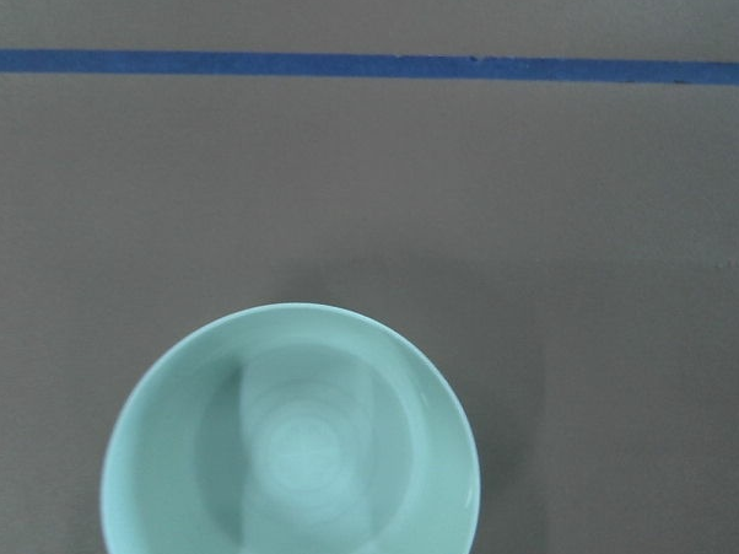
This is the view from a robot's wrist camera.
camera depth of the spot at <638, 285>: 231 mm
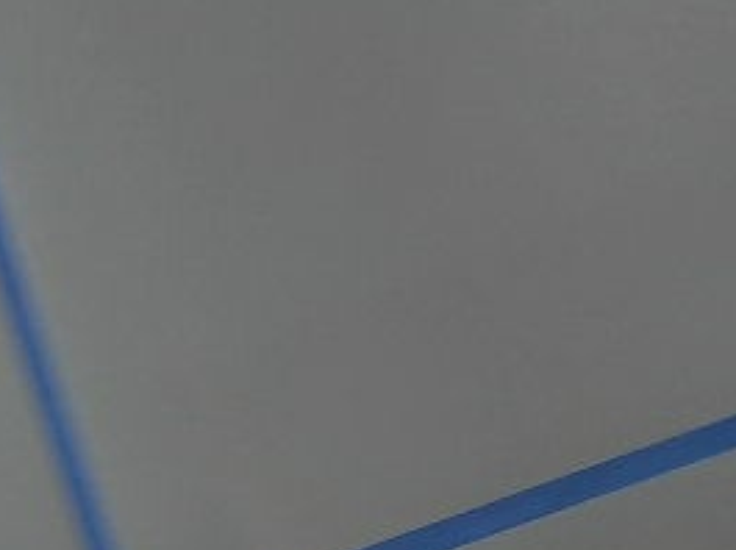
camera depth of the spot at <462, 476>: 402 mm
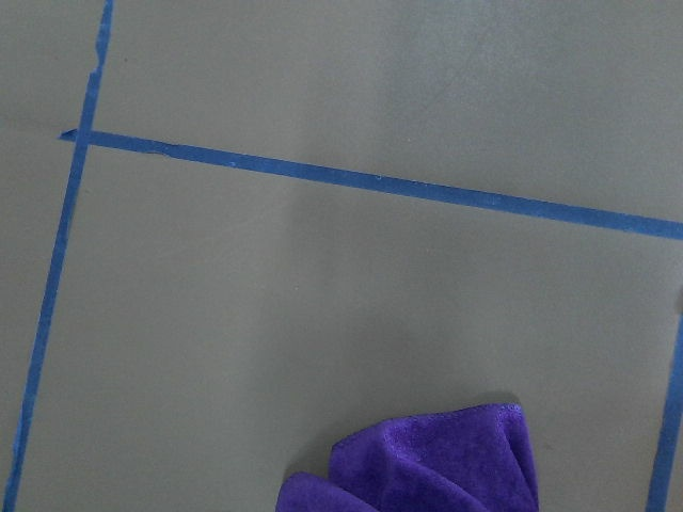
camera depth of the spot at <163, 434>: 322 mm
